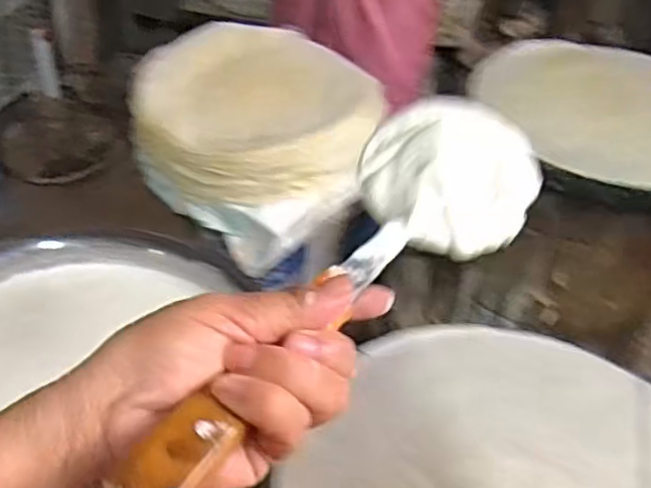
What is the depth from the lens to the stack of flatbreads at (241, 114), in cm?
107.6
